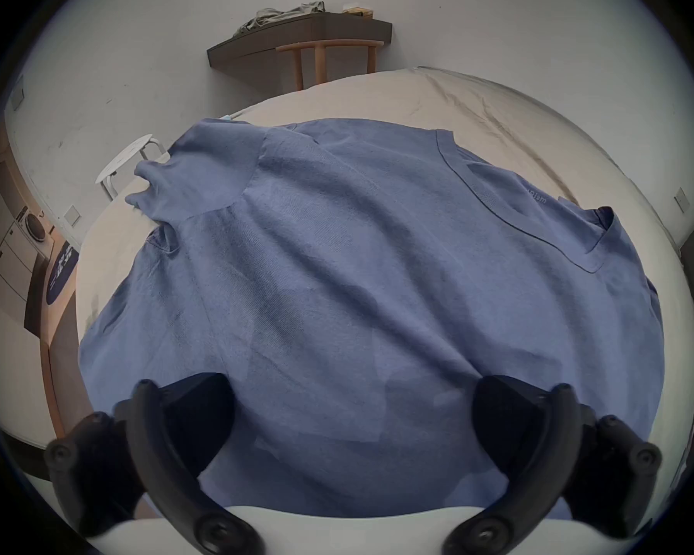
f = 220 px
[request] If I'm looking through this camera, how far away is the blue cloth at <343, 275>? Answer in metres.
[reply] 0.140
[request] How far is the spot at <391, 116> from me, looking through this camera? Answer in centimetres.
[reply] 25.4
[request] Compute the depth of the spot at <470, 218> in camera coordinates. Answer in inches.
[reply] 6.7
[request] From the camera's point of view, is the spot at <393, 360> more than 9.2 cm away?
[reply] yes
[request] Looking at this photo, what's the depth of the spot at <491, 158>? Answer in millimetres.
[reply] 201
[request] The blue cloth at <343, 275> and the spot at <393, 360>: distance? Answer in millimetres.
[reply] 61
